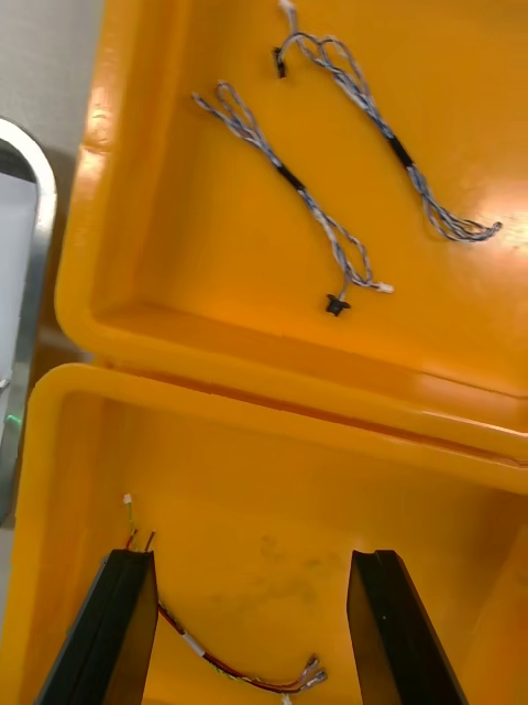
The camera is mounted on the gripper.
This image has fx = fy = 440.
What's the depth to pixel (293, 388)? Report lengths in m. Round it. 0.22 meters
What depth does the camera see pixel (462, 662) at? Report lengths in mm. 334 millimeters
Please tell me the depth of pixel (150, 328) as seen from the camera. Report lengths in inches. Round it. 9 inches
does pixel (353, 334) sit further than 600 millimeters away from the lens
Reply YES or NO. NO
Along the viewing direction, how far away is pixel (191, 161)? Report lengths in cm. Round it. 25 centimeters
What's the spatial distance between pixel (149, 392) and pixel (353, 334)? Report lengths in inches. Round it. 5 inches
